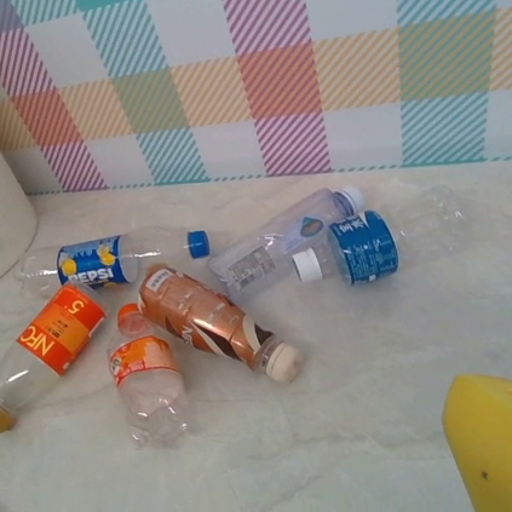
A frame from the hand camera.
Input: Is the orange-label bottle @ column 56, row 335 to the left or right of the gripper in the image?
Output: left
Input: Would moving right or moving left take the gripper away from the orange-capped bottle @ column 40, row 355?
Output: right
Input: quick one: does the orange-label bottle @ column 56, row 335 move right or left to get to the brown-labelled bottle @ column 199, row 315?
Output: right
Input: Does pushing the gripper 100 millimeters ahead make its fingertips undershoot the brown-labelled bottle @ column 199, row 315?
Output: yep
